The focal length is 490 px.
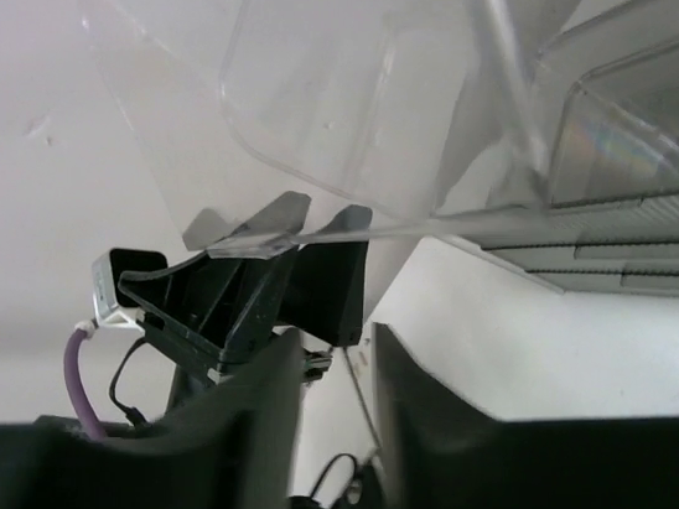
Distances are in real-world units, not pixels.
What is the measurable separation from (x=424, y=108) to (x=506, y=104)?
76 millimetres

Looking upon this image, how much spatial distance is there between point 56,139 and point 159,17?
0.529ft

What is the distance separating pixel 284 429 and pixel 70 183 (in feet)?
1.691

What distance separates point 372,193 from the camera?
1.055 feet

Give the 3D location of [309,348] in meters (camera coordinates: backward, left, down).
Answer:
(-0.272, 0.017, 0.052)

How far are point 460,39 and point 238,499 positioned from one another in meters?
0.350

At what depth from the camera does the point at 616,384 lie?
344 millimetres

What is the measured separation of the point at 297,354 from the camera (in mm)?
130

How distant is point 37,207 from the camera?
0.526m

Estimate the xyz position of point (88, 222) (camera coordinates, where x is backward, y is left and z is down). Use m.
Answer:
(-0.553, 0.279, -0.036)

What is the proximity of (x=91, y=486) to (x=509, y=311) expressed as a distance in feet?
1.501

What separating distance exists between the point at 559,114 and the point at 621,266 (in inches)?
5.92

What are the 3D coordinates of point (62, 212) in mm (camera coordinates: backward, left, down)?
(-537, 299, -45)

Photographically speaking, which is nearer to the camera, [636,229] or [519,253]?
[636,229]

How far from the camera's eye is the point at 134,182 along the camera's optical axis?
55.4 centimetres

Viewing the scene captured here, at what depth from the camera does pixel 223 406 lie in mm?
85

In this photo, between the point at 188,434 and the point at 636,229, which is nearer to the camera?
the point at 188,434

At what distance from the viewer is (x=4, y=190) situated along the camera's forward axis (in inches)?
20.00

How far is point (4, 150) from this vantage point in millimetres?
494

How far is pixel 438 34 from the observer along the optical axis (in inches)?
13.38

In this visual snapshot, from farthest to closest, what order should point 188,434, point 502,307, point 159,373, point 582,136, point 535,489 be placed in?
point 159,373 > point 502,307 > point 582,136 > point 188,434 > point 535,489

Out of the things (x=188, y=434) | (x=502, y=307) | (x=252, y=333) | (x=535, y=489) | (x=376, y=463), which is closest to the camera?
(x=535, y=489)
